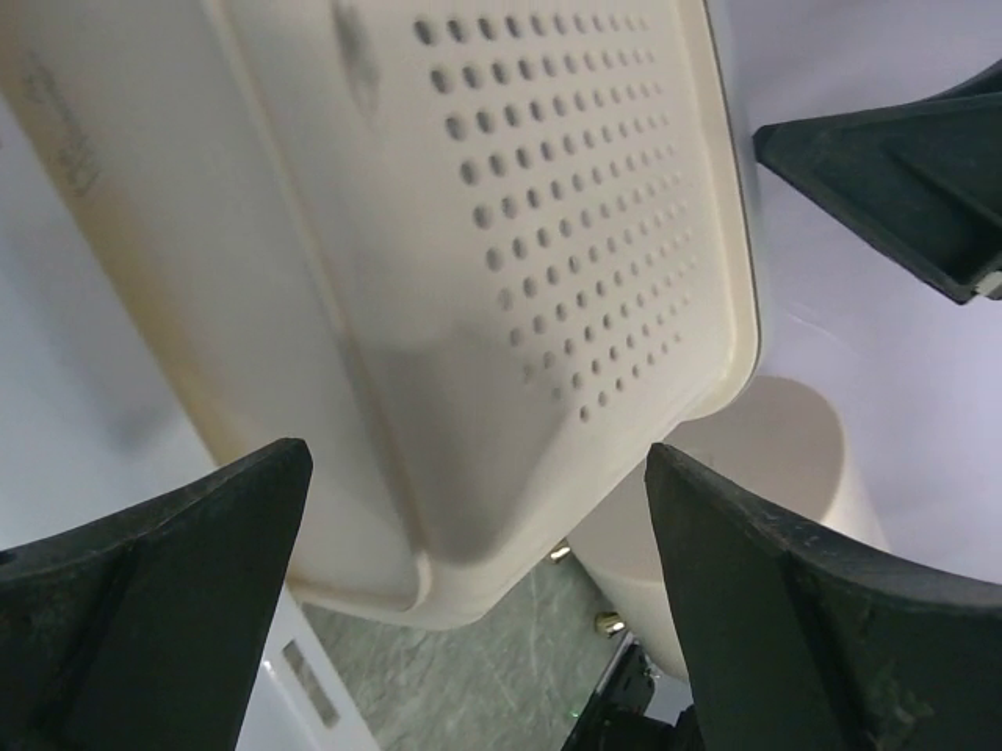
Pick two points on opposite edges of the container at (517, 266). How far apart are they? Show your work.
True span ≈ 22.7 cm
Edge pixels: (130, 315), (755, 315)
Apparent span = 755 − 130 = 625 px
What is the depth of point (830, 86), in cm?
51.5
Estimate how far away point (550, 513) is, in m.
0.169
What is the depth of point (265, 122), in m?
0.122
